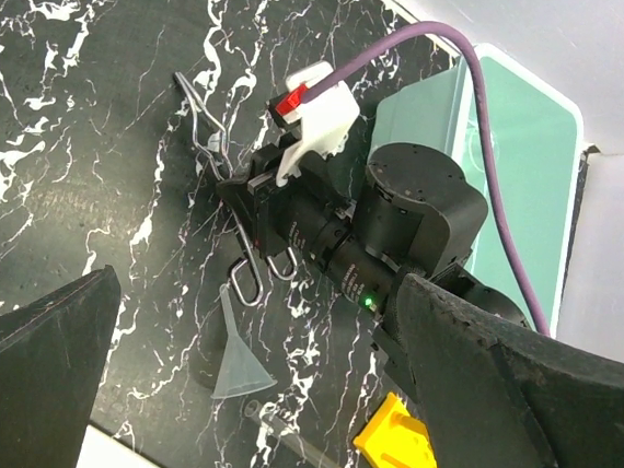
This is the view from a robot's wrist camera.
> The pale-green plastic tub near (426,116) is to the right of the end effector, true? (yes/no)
Yes
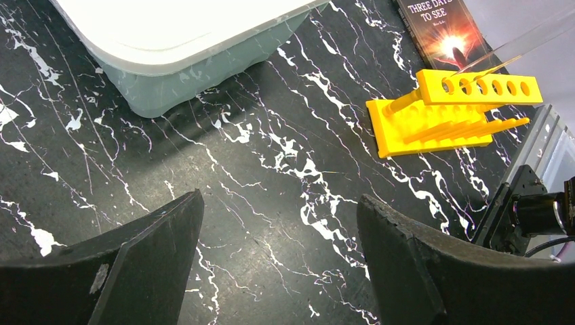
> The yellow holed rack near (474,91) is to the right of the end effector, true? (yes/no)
Yes
